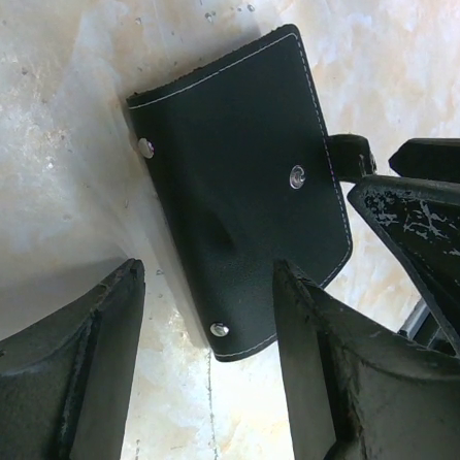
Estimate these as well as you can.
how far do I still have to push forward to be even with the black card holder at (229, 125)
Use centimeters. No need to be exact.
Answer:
Close to 4 centimeters.
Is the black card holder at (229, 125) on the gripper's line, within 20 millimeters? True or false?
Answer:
False.
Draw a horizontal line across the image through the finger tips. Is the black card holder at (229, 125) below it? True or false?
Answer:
False.
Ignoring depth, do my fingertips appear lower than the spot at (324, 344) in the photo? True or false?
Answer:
False.
